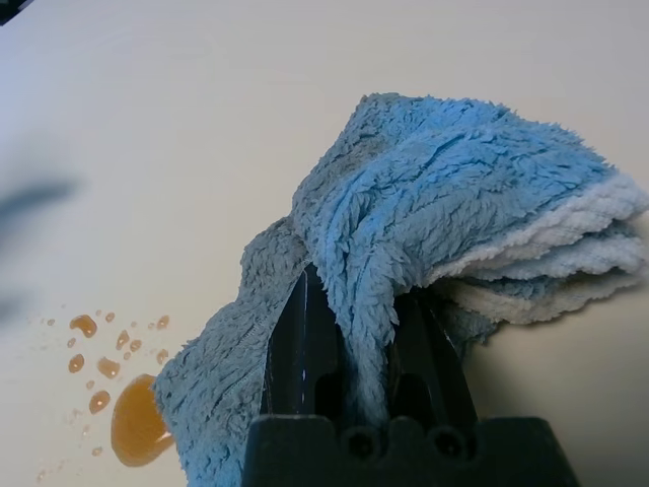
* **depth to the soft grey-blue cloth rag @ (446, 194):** 9.5 cm
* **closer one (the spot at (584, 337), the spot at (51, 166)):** The spot at (584, 337)
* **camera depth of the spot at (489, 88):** 16.6 cm
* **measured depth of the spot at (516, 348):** 11.1 cm
